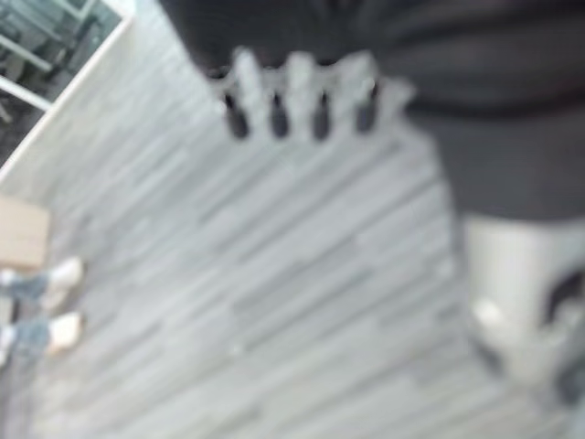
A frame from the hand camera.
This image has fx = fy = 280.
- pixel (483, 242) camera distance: 8.9 centimeters
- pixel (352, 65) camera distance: 66.1 centimeters
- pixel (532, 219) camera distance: 7.7 centimeters
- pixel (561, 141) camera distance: 6.2 centimeters
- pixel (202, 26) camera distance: 7.6 centimeters
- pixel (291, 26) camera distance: 7.6 centimeters
